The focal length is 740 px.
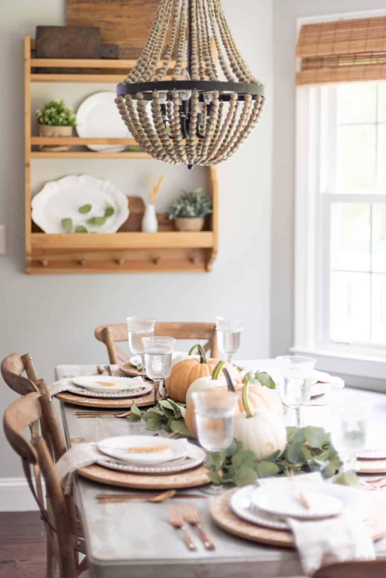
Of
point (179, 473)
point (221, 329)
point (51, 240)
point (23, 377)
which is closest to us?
point (179, 473)

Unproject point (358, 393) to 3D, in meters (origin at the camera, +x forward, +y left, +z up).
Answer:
(3.20, -0.72, -0.45)

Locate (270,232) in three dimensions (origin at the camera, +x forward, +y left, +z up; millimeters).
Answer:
(3624, -385, 277)

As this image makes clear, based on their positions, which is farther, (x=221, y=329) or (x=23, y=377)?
(x=221, y=329)

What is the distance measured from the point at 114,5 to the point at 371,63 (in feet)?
3.95

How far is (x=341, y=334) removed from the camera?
353 centimetres

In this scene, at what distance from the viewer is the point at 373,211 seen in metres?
3.39

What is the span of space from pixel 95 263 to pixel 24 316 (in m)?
0.42

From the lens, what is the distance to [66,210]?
11.2ft

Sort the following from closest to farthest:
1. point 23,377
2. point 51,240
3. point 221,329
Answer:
point 23,377 < point 221,329 < point 51,240

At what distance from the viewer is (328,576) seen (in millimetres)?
1025

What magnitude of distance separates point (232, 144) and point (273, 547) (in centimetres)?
107

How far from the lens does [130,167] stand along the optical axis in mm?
3521

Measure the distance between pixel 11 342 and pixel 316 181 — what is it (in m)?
1.65

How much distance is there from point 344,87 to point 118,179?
1.15 m

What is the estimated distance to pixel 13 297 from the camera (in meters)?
3.50

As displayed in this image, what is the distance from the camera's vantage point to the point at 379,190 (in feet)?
11.0

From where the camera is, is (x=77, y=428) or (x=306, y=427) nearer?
(x=306, y=427)

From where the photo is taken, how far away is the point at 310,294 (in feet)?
11.6

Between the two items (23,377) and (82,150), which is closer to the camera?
(23,377)

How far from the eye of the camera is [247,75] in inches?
74.7

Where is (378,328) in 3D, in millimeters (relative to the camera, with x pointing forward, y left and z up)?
(3426, -864, -185)

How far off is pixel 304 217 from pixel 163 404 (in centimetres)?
178
